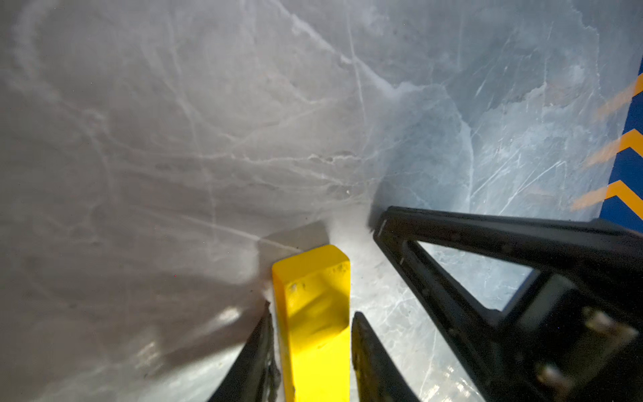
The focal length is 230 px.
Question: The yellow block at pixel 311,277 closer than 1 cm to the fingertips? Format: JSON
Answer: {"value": false}

